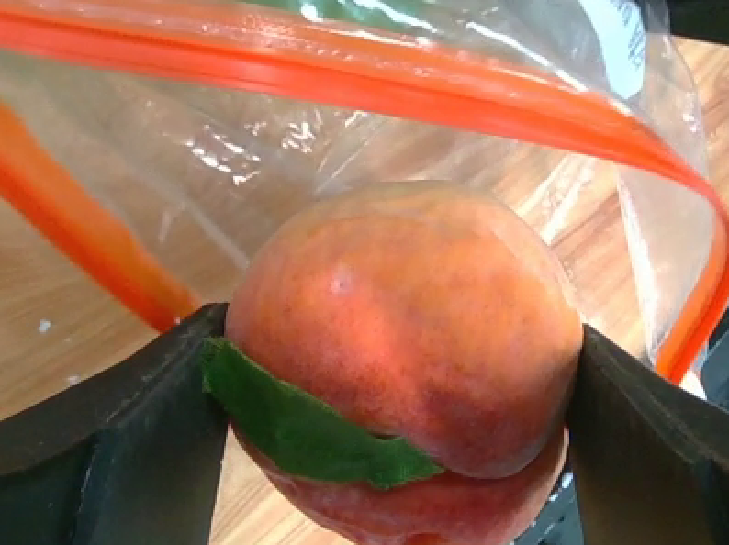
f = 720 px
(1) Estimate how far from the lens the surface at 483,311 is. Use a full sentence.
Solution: In this image, the depth of the surface at 483,311 is roughly 111 mm.
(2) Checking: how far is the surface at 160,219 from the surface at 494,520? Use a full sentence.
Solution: A straight line from the surface at 160,219 to the surface at 494,520 would be 101 mm long.
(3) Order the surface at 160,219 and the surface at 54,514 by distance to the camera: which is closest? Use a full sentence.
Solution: Comparing the surface at 160,219 with the surface at 54,514, the nearer to the camera is the surface at 54,514.
